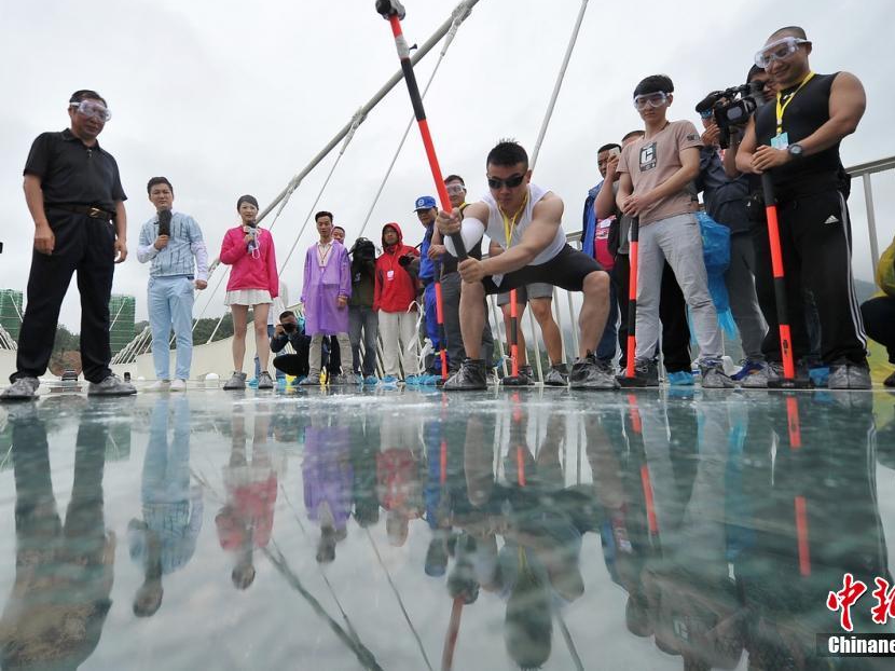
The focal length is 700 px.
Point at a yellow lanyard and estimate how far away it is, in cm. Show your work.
Pixel: (785, 105)
Edge pixels: (774, 134), (810, 72)
Apparent size = √((810 - 774)² + (134 - 72)²) = 72 px
Physical size ≈ 34.6 cm
Depth = focal length · physical size / apparent size = 700 · 34.6 / 72 = 336.4 cm
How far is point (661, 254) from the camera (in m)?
3.857
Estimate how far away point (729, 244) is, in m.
3.985
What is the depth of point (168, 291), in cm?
527.8
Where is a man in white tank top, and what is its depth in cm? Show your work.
Pixel: (523, 263)
Edge pixels: (491, 151), (570, 386)
Apparent size = √((570 - 491)² + (386 - 151)²) = 248 px
Physical size ≈ 136.8 cm
Depth = focal length · physical size / apparent size = 700 · 136.8 / 248 = 386.1 cm
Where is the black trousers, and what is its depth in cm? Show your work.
Pixel: (814, 275)
Edge pixels: (803, 197), (825, 364)
Apparent size = √((825 - 803)² + (364 - 197)²) = 168 px
Physical size ≈ 76.1 cm
Depth = focal length · physical size / apparent size = 700 · 76.1 / 168 = 317.1 cm
